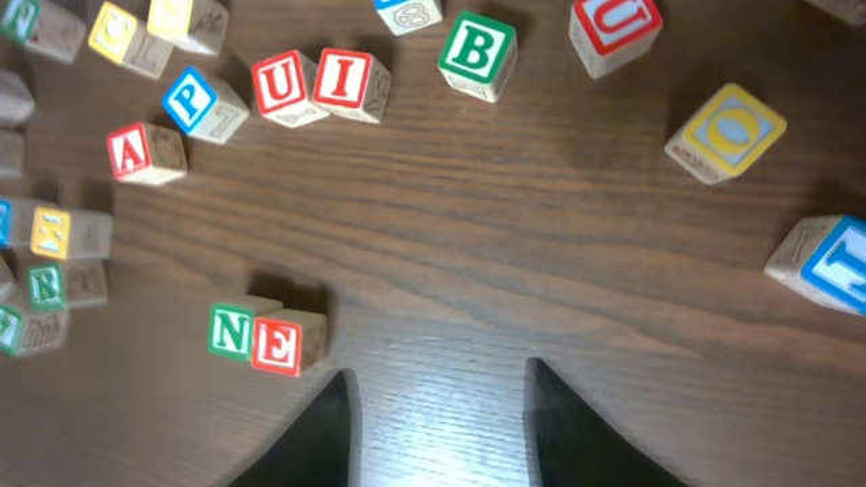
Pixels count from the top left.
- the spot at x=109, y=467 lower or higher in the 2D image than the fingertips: lower
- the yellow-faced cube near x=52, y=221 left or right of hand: left
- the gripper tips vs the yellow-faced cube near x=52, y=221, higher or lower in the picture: lower
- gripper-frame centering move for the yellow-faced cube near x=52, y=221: left by 24.6 centimeters / down by 3.4 centimeters
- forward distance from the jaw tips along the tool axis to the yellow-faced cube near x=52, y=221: 18.9 centimeters
